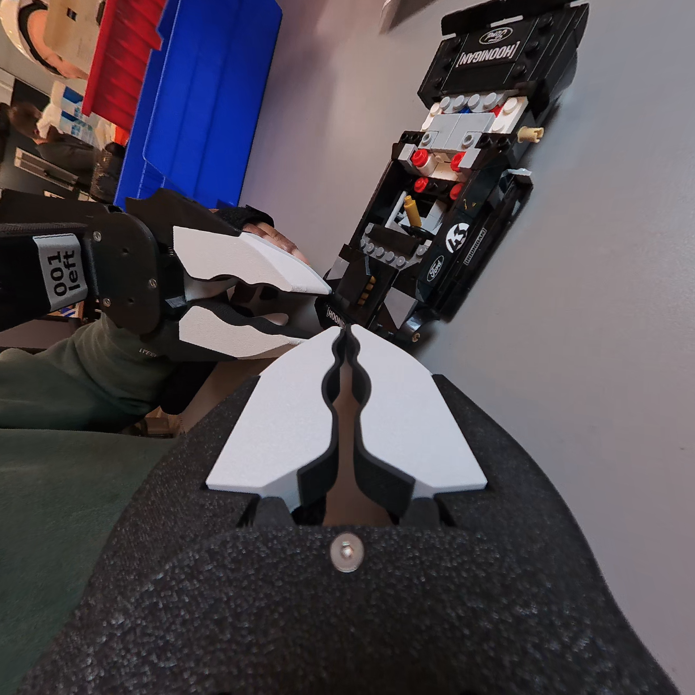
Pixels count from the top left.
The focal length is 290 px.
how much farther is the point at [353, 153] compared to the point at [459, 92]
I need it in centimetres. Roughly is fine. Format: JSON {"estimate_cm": 9}
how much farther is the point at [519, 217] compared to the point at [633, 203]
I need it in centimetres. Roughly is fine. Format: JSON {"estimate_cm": 3}
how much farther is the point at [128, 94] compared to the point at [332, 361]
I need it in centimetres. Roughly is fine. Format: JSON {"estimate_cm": 48}
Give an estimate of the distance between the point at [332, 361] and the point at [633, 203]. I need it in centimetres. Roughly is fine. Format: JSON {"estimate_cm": 12}
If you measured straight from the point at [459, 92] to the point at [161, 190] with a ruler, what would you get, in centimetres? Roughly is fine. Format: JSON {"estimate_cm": 16}
